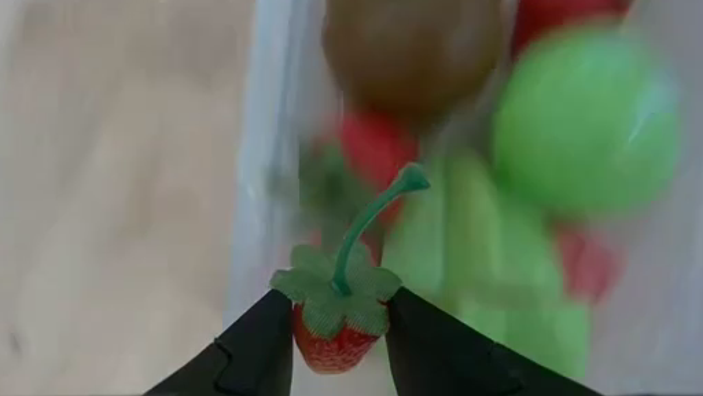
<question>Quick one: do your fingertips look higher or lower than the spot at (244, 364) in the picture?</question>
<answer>higher</answer>
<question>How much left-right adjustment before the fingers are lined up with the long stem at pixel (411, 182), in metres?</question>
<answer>0.019 right</answer>
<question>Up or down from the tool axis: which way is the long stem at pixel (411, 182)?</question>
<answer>up</answer>
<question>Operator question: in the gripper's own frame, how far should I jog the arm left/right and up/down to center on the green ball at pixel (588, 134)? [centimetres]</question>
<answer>5.9 right; 4.1 up</answer>
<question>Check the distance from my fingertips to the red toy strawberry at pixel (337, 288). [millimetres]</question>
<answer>12</answer>
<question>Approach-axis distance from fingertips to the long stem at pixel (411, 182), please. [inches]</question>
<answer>0.8</answer>
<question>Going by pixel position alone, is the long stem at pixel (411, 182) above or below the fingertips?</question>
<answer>above</answer>
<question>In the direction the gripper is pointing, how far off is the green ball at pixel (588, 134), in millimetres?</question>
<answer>12</answer>
